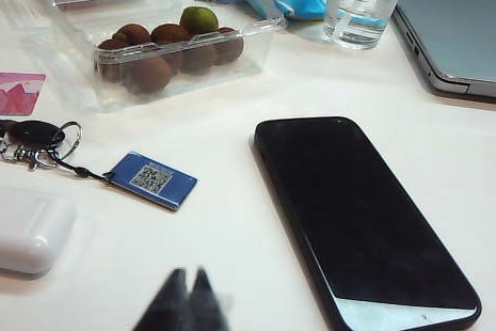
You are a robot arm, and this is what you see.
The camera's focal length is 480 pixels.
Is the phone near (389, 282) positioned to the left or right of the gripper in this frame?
Should be right.

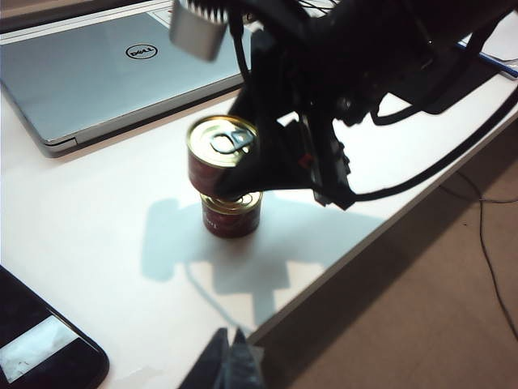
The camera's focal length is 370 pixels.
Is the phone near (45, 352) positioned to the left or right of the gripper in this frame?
Should be left.

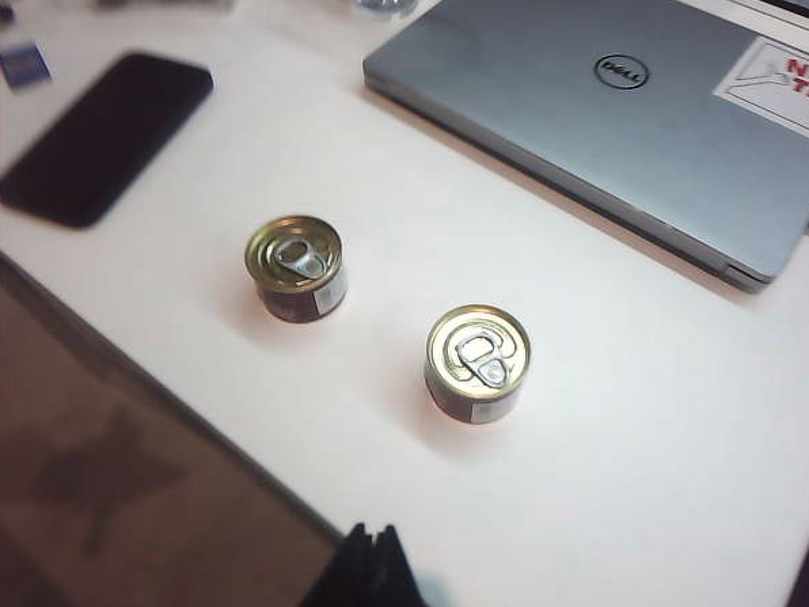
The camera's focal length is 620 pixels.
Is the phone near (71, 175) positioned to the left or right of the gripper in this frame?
Should be left.

